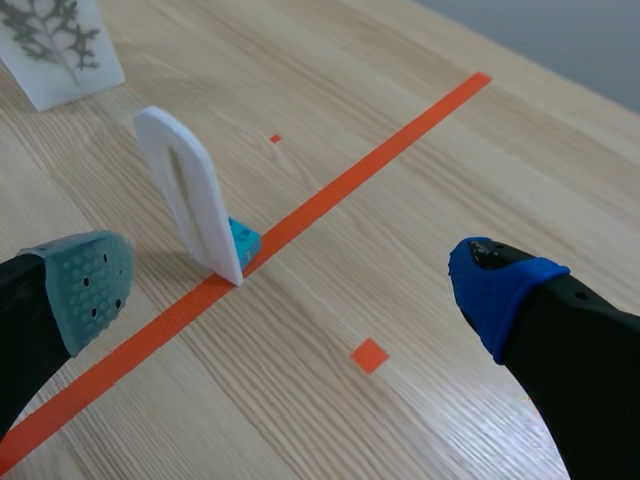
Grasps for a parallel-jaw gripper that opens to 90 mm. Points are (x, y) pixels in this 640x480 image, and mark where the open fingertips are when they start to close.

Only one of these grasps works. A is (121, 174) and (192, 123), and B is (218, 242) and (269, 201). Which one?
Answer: A

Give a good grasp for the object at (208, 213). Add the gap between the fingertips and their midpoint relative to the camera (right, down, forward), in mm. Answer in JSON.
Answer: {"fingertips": [[131, 134], [228, 197]], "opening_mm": 82, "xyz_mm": [-88, -43, 229]}

